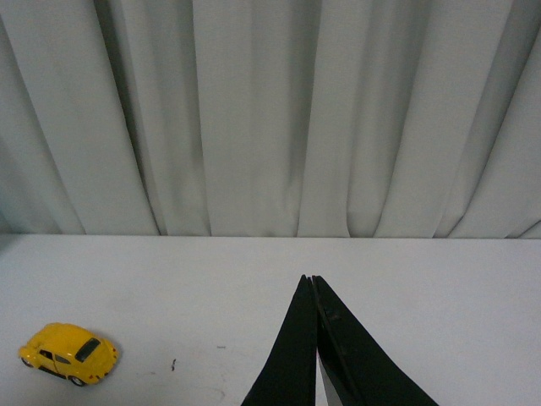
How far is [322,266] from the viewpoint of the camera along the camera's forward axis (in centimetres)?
52.2

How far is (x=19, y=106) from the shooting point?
1.504 feet

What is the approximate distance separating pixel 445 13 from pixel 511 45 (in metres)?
0.101

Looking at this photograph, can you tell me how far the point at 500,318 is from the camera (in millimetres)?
436

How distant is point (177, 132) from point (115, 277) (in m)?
0.236

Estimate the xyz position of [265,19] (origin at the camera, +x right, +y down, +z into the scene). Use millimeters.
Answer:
(-7, -216, 386)

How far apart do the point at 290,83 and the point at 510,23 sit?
0.853 feet

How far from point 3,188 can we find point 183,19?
16.15 inches

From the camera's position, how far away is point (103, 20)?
1.338 ft

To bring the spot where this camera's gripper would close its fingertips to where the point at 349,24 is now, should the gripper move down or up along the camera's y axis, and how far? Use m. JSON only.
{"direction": "up", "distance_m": 0.228}

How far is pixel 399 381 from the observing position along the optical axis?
0.201 feet

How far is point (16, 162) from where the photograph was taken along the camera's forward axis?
0.512 meters

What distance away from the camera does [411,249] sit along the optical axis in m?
0.554

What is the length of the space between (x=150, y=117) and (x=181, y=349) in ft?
0.984

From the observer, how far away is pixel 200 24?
0.383m

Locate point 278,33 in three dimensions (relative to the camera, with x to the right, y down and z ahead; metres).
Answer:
(0.009, -0.206, 0.396)

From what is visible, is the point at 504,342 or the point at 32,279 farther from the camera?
the point at 32,279

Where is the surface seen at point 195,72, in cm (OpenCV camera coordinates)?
(-9.7, -17.5, 43.5)

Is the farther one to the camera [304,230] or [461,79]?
[304,230]

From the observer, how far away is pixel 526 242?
569mm

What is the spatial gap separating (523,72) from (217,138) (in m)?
0.392

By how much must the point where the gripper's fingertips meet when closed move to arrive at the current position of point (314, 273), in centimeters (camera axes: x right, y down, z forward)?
(5.7, 7.8, 40.7)

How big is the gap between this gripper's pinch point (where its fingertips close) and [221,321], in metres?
0.362

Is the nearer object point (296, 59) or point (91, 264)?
point (296, 59)

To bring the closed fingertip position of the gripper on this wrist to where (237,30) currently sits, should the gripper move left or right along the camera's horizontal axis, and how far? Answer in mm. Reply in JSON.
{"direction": "left", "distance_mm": 47}
